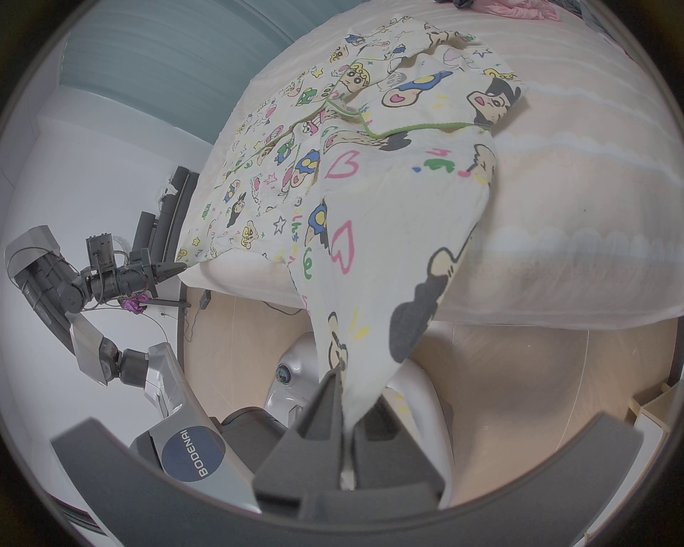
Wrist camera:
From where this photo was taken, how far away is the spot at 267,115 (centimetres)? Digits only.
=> 33.0
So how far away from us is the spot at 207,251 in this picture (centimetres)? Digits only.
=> 34.4
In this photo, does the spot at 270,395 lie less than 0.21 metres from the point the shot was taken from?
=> No
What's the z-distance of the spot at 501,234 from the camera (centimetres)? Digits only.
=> 9.1
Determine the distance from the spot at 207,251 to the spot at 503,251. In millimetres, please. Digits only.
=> 467
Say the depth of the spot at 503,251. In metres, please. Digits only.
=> 0.091
